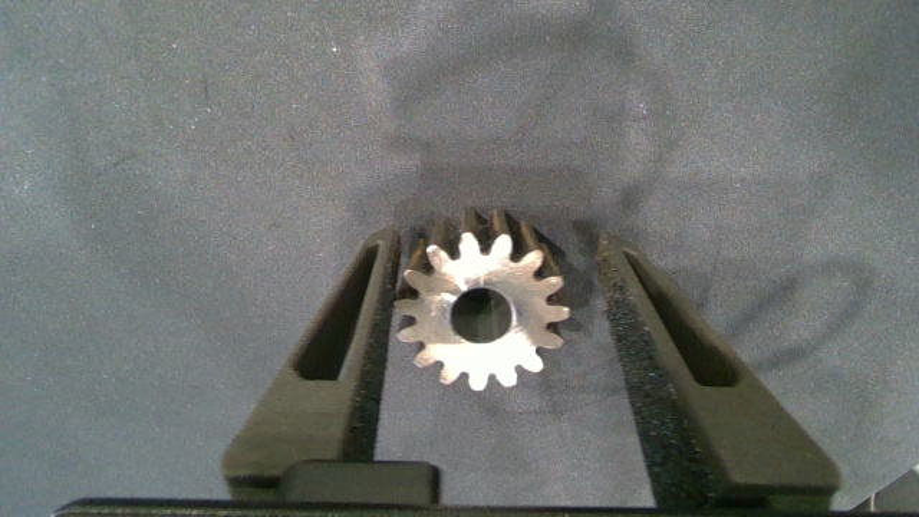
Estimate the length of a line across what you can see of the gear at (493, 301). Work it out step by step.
Real span: about 3.8 cm
Edges: (405, 280), (564, 318)
Apparent span = sqrt((564 - 405)^2 + (318 - 280)^2) = 163 px
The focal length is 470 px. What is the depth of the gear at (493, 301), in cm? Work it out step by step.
Distance = focal length * real span / apparent span = 470 * 3.8 / 163 = 11.0 cm
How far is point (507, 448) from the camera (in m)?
0.152
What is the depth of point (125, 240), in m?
0.129
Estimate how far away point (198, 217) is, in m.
0.126
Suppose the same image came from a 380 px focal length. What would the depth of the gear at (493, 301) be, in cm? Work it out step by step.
Distance = focal length * real span / apparent span = 380 * 3.8 / 163 = 8.9 cm
